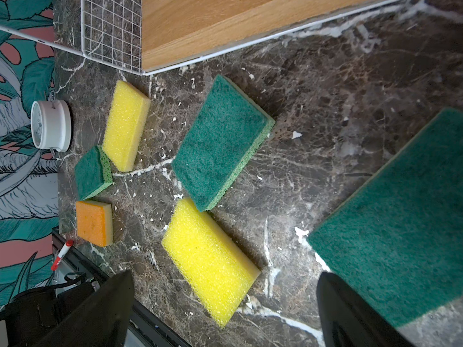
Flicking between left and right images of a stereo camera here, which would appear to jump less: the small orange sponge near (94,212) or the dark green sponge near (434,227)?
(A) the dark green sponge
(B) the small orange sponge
(B)
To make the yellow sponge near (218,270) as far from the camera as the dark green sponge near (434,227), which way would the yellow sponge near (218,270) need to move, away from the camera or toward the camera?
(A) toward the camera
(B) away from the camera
(A)
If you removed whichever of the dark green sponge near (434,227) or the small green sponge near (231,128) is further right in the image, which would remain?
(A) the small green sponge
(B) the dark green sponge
(A)
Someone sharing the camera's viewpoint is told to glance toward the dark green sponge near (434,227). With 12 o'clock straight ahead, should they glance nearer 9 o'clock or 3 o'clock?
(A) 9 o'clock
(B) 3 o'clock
(B)
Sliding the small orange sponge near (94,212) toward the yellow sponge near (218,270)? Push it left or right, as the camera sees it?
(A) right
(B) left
(A)
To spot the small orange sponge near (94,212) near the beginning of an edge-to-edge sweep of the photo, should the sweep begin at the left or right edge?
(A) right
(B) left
(B)
